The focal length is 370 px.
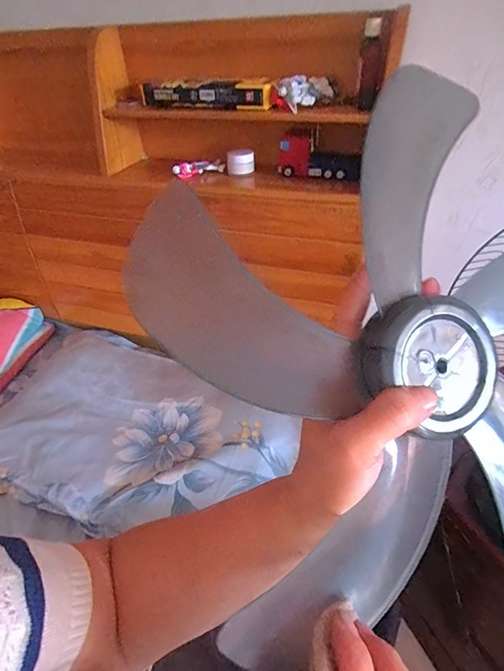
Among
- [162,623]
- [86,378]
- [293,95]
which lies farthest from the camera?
[86,378]

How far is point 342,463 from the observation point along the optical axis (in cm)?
19.5

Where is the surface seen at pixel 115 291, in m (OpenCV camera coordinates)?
(-0.328, -0.105, 0.899)

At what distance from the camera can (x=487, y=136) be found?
0.664 metres

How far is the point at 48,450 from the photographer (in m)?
0.691

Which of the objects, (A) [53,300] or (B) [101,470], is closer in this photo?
(B) [101,470]

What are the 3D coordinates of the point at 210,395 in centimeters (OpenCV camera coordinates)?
(-8.6, 12.4, 76.9)

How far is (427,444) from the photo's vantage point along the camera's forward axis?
219mm

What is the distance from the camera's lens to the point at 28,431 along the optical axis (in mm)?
720

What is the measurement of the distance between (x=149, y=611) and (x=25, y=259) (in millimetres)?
947

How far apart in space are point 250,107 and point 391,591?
69.5 cm

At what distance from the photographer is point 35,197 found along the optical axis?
833 millimetres

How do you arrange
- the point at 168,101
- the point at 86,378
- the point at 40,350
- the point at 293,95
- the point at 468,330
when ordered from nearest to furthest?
the point at 468,330, the point at 293,95, the point at 168,101, the point at 86,378, the point at 40,350

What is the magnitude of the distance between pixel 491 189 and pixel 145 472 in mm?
818

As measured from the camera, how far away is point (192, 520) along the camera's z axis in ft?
0.928

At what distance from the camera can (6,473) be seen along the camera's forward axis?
2.177ft

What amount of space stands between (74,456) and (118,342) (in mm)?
332

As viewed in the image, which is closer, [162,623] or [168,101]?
[162,623]

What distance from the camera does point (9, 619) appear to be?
0.197 metres

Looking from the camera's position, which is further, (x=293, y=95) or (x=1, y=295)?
(x=1, y=295)

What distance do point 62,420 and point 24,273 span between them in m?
0.474

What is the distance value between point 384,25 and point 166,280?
585 millimetres

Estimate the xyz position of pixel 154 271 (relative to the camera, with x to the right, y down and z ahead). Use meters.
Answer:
(-0.216, -0.142, 0.827)
